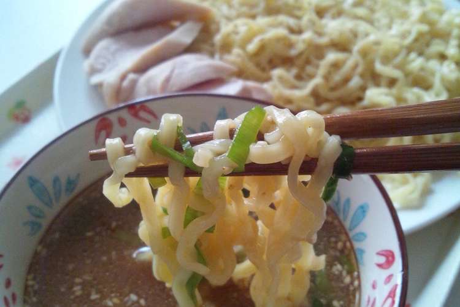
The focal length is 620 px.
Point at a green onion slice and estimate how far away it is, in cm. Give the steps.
Position in the image: (246, 136)
Endpoints: (237, 169), (259, 106)
Span in pixels = √((259 − 237)² + (169 − 106)²) = 67 px
Physical span ≈ 2.0 cm
Distance = focal length × physical span / span in pixels = 620 × 2.0 / 67 = 18.5 cm
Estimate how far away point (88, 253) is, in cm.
25.1
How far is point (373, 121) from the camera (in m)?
0.186
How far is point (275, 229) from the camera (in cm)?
20.8
